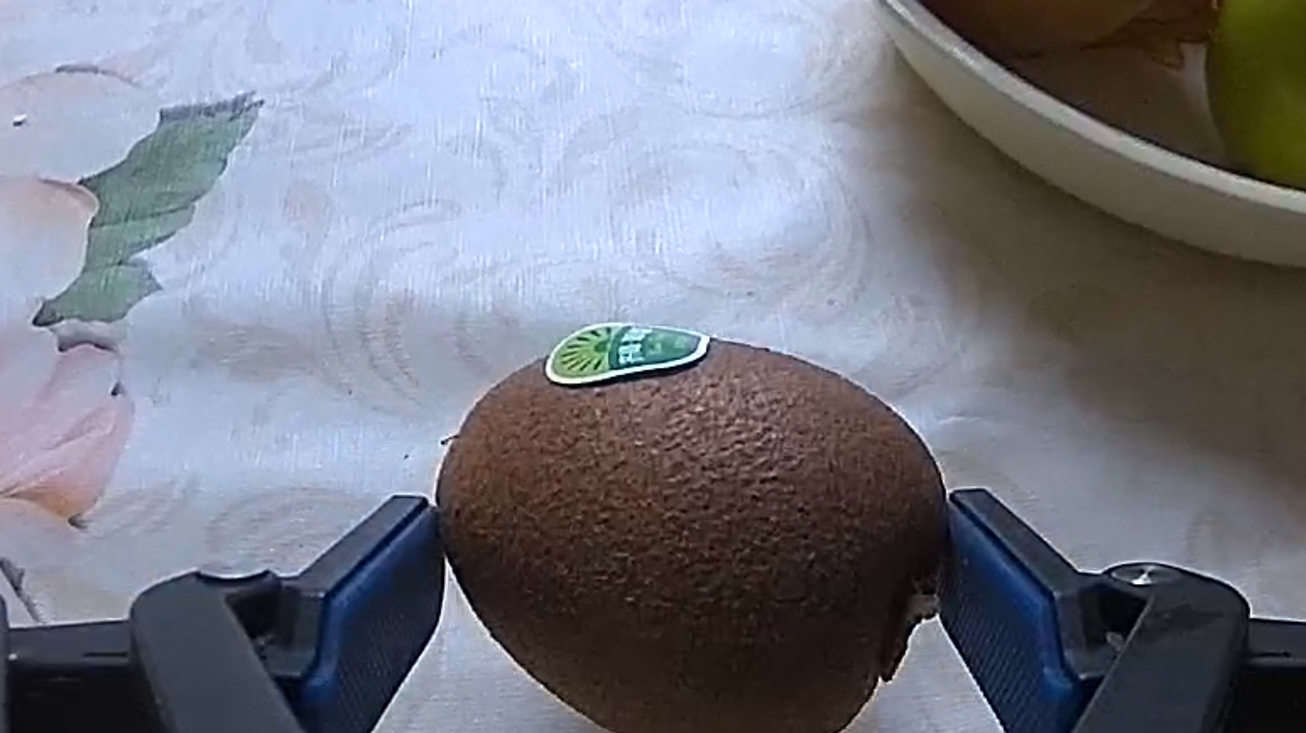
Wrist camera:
The fuzzy brown kiwi @ (691, 551): how wide?
1. 5.6 cm
2. 8.7 cm
1
Could you tell me how far apart the floral-clothed tabletop @ (522, 137) and the fuzzy brown kiwi @ (691, 551) really are?
1. 56.5 cm
2. 28.6 cm
3. 14.5 cm
3
checking depth order, the floral-clothed tabletop @ (522, 137) or the fuzzy brown kiwi @ (691, 551) nearer the camera?
1. the fuzzy brown kiwi
2. the floral-clothed tabletop
1
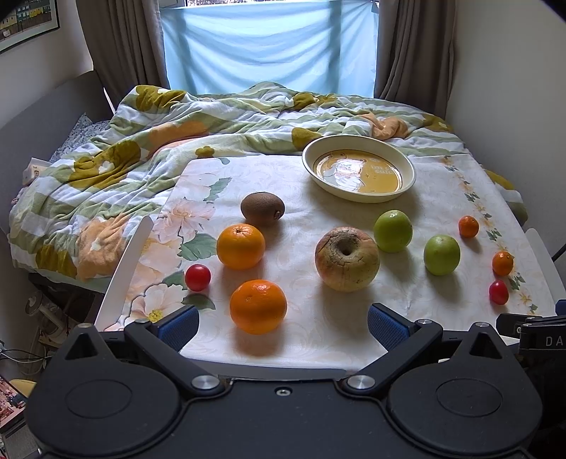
The kiwi @ (263, 208): how wide?
1. 5.5 cm
2. 9.2 cm
1
Could you tell me how far apart the red tomato @ (197, 277) and the rumpled flowered quilt @ (176, 134) really are?
1. 318.5 cm
2. 127.6 cm
3. 80.8 cm
4. 201.6 cm
3
checking depth order, the cream dish @ (357, 169) or the big yellow apple @ (347, 258) nearer the camera?
1. the big yellow apple
2. the cream dish
1
